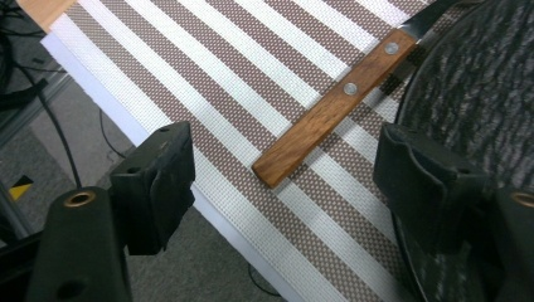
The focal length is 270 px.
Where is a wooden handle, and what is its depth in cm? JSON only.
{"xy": [278, 161], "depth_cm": 13.2}
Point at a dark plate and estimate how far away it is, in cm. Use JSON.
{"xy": [467, 105], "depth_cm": 12.4}
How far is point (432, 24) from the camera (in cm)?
13.1
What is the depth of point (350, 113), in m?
0.14
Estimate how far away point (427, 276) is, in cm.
11.0
